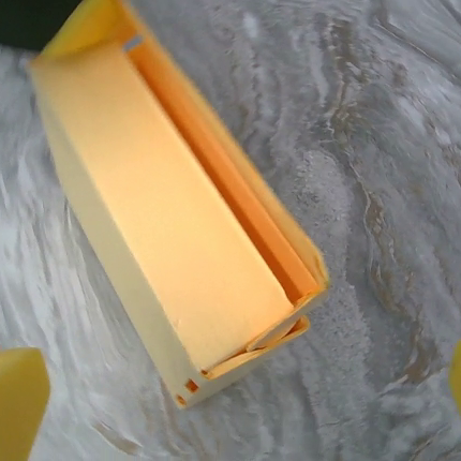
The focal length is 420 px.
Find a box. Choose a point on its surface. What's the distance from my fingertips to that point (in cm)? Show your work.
Where the fingertips would meet: pixel (248, 362), depth ≈ 9.3 cm
Box: pixel (217, 276), depth ≈ 14.4 cm
Ahead = object depth − fingertip depth = 14.4 − 9.3 = 5.1 cm
Right of the fingertips ≈ -1.0 cm
Down from the fingertips ≈ -1.1 cm
Distance = √(ahead² + right² + down²) = √(5.1² + (-1.0)² + (-1.1)²) = 5.3 cm
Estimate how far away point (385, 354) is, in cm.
24.6
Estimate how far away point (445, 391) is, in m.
0.241
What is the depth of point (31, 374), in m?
0.088
